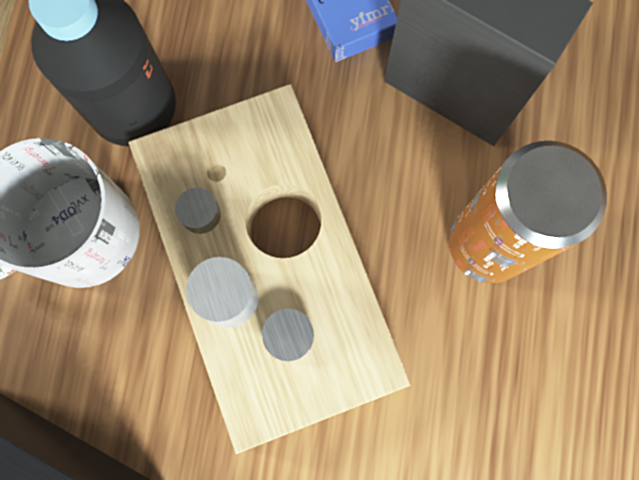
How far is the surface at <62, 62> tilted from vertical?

34°.

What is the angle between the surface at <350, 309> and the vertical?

90°.

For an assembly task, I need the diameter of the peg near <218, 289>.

3.5 cm.

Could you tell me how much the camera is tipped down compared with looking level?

79°.

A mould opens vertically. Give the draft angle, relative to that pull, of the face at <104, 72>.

34°.

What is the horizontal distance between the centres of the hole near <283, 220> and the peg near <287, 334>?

7.1 cm.

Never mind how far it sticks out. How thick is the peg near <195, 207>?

2.5 cm.

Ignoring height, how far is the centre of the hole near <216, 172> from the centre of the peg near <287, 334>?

11.1 cm.

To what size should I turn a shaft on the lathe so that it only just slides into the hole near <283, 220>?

4.7 cm.

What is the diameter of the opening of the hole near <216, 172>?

1.2 cm.

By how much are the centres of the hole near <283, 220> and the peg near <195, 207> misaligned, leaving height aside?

5.1 cm.

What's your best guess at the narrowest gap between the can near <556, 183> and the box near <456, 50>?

4.1 cm.

